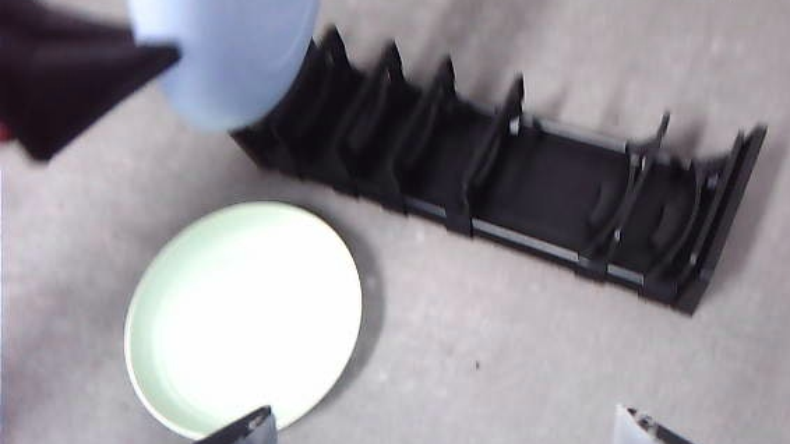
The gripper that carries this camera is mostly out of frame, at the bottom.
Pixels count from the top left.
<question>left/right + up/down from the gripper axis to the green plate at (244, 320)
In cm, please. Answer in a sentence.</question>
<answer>Move the gripper 17.8 centimeters to the left and 13.3 centimeters down.</answer>
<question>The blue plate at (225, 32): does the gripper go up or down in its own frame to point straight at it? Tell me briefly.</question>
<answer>You'd move up.</answer>
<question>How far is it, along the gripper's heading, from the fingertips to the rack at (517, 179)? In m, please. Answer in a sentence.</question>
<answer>Depth-wise, along the approach, the rack at (517, 179) lies in front of the fingers by 0.407 meters.</answer>
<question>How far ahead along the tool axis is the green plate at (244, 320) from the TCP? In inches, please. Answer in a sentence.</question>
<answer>Projected onto the approach axis, the distance from the fingertips to the green plate at (244, 320) comes to 14.7 inches.</answer>
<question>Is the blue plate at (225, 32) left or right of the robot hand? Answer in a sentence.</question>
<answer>Compared with the jaws, the blue plate at (225, 32) is off to the left.</answer>
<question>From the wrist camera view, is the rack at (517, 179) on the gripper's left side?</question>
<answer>no</answer>
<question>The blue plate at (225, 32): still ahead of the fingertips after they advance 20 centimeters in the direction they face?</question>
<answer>yes</answer>
